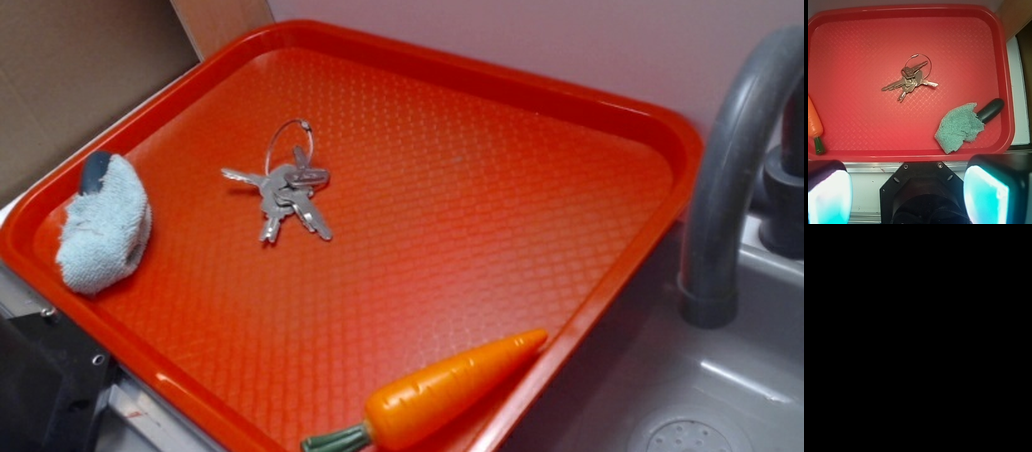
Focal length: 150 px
Given 0.5m, is the blue cloth seen at column 958, row 128 nearer the camera than that?
Yes

Find the distance between the point at column 891, row 93 and the camera. Tell me briefly.
Around 0.295m.

The toy carrot seen at column 811, row 121 — depth? Tell me briefly.
About 0.262m.

How far is the point at column 883, row 26 from me, looking through this camera? Tell me briefly.
Close to 0.308m.

